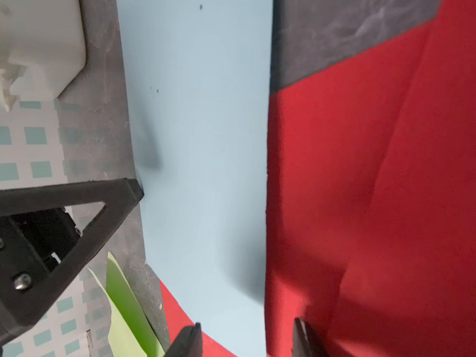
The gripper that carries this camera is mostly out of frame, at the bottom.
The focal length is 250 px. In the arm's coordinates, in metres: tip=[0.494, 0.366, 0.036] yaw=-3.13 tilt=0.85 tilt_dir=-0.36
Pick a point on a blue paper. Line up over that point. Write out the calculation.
Blue paper: pixel (195, 40)
Spot straight below the gripper: (275, 323)
Error right in the image ~ -0.041 m
Error up in the image ~ 0.113 m
Image right, in the arm's axes = (cos(yaw), sin(yaw)) = (cos(-3.13), sin(-3.13)) = (-1.000, -0.012)
Image up, in the arm's axes = (-sin(yaw), cos(yaw)) = (0.012, -1.000)
Move = error right * image right + error up * image up = -0.041 * (-1.000, -0.012) + 0.113 * (0.012, -1.000) = (0.042, -0.113) m
New position = tip + move = (0.494, 0.366) + (0.042, -0.113) = (0.536, 0.253) m
Length of the move = sqrt(0.042**2 + (-0.113)**2) = 0.121 m
Lined up before moving (within 0.02 m)? 0.121 >= 0.02, so no
